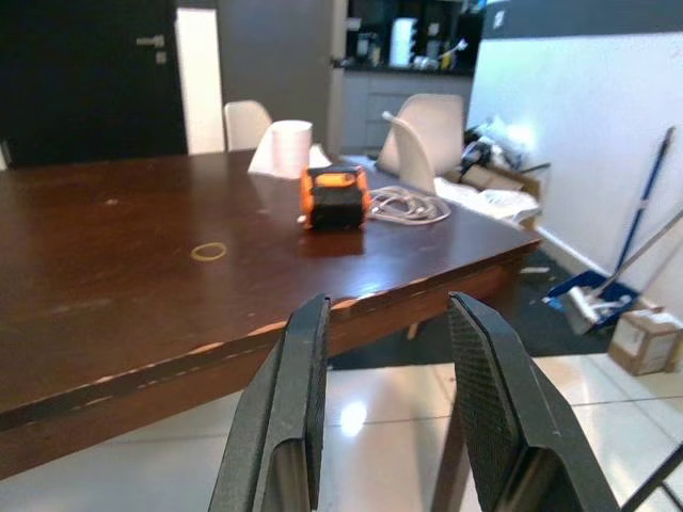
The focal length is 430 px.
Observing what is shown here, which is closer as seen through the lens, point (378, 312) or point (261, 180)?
point (378, 312)

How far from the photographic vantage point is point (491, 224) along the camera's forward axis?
605mm

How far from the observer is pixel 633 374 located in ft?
4.500

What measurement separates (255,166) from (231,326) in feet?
1.723

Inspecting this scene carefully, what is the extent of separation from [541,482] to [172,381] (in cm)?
31.0

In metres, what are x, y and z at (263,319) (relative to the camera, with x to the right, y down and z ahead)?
(-0.069, 0.059, 0.375)

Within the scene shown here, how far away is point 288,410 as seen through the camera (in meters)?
0.070

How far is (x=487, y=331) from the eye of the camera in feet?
0.281

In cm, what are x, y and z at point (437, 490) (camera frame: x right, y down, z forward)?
(17.8, 44.9, 80.9)

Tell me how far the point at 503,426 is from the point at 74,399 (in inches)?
12.34

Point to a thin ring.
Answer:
[210, 253]

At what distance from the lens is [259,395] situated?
0.075 meters

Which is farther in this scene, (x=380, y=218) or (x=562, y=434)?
(x=380, y=218)

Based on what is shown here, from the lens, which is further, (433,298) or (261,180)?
(261,180)

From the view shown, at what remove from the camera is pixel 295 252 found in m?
0.504

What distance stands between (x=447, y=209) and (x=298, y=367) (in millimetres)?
598

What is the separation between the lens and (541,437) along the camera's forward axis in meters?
0.066

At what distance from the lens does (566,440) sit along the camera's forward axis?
6.7 cm
